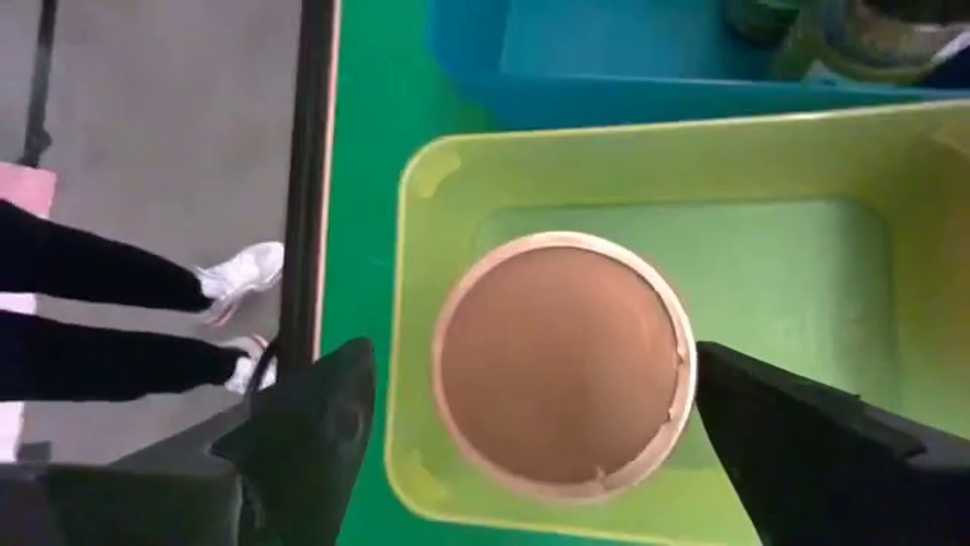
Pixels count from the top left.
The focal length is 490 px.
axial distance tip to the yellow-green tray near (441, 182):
9.3 centimeters
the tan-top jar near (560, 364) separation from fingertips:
1.5 centimeters
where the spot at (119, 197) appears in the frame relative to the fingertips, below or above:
above
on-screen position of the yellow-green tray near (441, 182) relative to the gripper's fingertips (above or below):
above
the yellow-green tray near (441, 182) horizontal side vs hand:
left
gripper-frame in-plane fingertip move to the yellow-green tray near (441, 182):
2.9 centimeters to the left; 2.3 centimeters up
